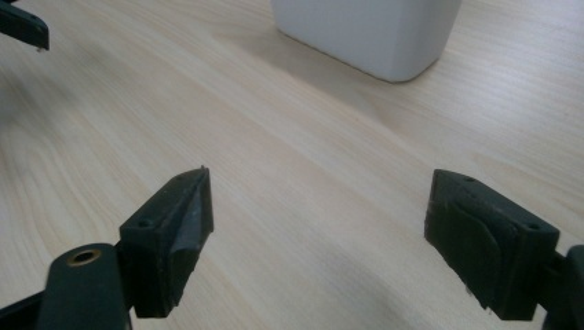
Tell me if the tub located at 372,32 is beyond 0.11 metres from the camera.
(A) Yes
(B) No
A
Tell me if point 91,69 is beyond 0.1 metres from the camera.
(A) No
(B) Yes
B
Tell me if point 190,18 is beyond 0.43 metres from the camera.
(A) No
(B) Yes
A
